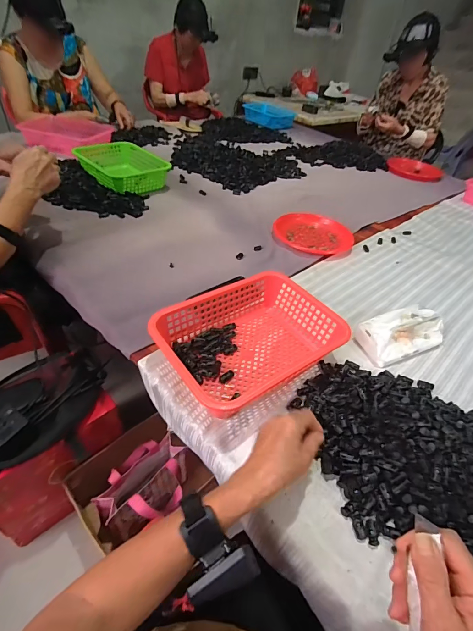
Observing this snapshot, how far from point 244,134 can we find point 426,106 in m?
0.83

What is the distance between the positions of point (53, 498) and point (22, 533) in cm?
8.4

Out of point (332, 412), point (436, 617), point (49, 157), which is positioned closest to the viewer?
point (436, 617)

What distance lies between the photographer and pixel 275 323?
0.67 m

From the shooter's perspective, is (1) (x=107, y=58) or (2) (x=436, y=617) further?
(1) (x=107, y=58)

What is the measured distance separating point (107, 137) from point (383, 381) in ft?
4.05

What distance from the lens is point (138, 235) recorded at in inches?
33.61

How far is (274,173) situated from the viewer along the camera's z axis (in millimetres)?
1264

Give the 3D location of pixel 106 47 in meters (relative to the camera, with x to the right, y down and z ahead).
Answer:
(-0.705, -1.450, 1.808)

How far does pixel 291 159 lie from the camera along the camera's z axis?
56.57 inches

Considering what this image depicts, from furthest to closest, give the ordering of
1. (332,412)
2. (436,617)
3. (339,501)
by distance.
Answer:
(332,412) → (339,501) → (436,617)

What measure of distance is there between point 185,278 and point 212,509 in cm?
51.6

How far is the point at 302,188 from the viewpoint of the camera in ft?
3.95

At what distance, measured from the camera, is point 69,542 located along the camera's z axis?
79.2 centimetres

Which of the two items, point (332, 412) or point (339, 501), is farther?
point (332, 412)

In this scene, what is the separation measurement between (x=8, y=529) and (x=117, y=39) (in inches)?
88.75

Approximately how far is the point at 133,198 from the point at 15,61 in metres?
0.88

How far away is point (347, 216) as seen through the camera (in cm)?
109.2

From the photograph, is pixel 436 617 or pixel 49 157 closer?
pixel 436 617

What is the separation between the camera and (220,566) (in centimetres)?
33.2

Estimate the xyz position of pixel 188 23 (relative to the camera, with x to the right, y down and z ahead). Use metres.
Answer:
(-0.229, -1.398, 1.595)

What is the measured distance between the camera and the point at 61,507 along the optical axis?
0.80 metres

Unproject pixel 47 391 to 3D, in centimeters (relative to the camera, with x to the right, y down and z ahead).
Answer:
(-40.5, 16.3, 71.4)
